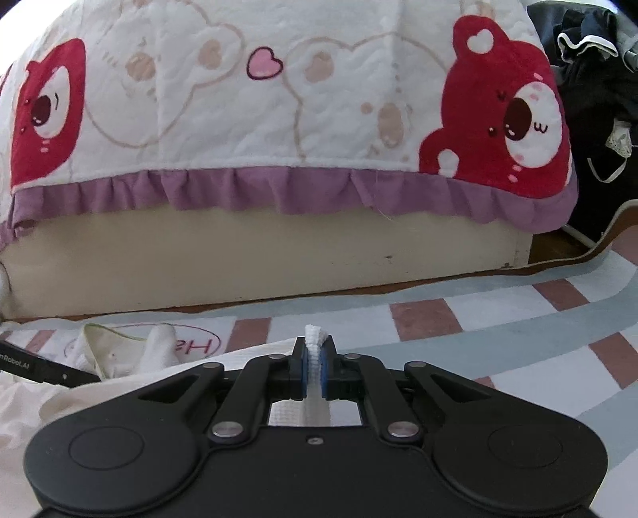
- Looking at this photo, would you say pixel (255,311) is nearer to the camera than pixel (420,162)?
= No
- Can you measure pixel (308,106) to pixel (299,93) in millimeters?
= 17
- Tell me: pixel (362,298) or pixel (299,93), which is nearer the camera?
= pixel (299,93)
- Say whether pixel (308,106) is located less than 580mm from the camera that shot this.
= Yes
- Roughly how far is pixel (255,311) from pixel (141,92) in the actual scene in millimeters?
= 300
